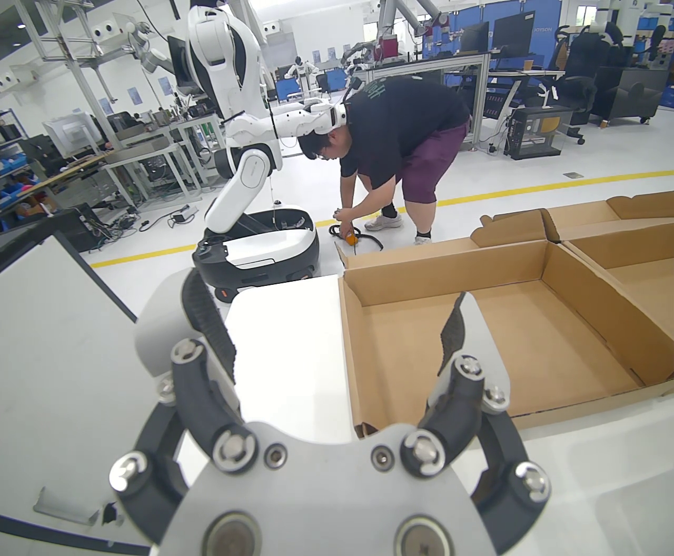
Question: How far is the spot at pixel (63, 321) from where the picture was taken?
A. 0.23 metres
B. 0.39 metres
Answer: B

Question: How far is the spot at pixel (410, 65) from where the picture was taken?
A. 2.41 metres
B. 1.14 metres
Answer: A

Question: How far is the spot at pixel (98, 210) from where the picture was taken?
A. 3.68 metres
B. 1.58 metres
C. 2.41 metres
Answer: A

Question: How far is the spot at pixel (451, 437) from where the picture was taken?
A. 0.01 metres
B. 0.03 metres
C. 0.06 metres
D. 0.13 metres
Answer: C

Question: How far is the spot at pixel (315, 272) from where the picture was taken?
A. 2.60 metres
B. 1.61 metres
Answer: B

Question: How far is the spot at pixel (194, 348) from where the picture was taken?
A. 0.08 metres
B. 0.14 metres
Answer: A

Question: Depth reading at the spot at pixel (327, 196)?
A. 1.42 metres
B. 2.59 metres
Answer: B

